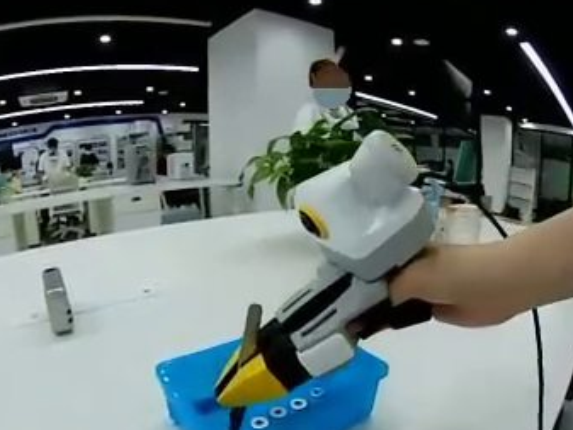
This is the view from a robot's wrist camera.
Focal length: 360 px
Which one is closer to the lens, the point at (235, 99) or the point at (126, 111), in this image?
the point at (235, 99)
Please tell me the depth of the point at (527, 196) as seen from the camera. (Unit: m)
4.52 meters
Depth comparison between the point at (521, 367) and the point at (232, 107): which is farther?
the point at (232, 107)
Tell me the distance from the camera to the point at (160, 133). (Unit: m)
5.15 meters
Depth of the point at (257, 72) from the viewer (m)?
3.06 meters
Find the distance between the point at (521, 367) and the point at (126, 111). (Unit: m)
5.77 meters
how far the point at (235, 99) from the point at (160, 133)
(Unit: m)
2.26 meters
